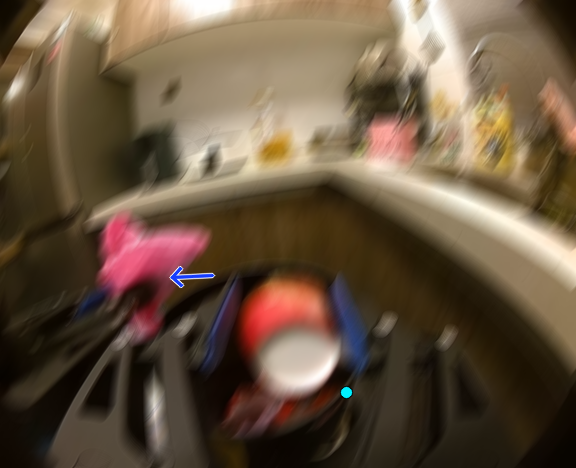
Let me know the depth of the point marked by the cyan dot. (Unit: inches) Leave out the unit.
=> 5.2
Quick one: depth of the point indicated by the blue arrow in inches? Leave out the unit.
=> 5.2
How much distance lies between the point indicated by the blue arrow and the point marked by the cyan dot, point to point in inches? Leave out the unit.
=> 6.1
